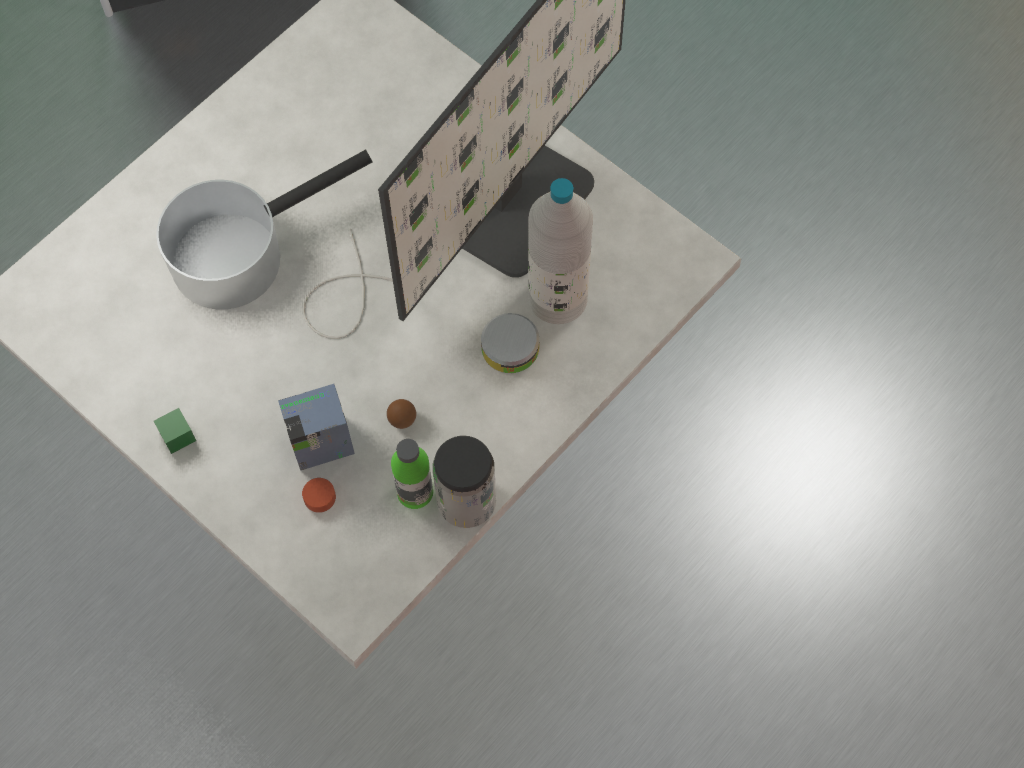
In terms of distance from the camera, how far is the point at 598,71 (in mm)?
2485

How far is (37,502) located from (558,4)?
5.514 feet

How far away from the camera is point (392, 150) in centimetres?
253.9

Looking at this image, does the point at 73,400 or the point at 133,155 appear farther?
the point at 133,155

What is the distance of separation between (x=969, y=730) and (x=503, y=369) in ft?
4.33

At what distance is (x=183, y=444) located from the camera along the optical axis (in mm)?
2324

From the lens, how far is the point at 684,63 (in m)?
3.72

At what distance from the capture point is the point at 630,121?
3.66 m

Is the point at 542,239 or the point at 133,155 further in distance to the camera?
the point at 133,155

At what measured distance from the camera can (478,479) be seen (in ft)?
7.05

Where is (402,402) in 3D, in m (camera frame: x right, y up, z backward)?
(-0.156, -0.026, -2.314)

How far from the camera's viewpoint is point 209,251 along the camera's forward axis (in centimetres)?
246.2

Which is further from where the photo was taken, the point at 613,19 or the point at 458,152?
the point at 613,19

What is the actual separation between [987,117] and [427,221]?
1.91m

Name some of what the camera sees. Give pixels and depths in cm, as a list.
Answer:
- ball (401, 413): 230.6 cm
- can (510, 343): 235.8 cm

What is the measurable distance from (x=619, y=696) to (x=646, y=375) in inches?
26.81

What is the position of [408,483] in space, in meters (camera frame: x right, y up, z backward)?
(-0.140, -0.134, -2.200)

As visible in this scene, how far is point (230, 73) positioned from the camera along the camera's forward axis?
12.213ft
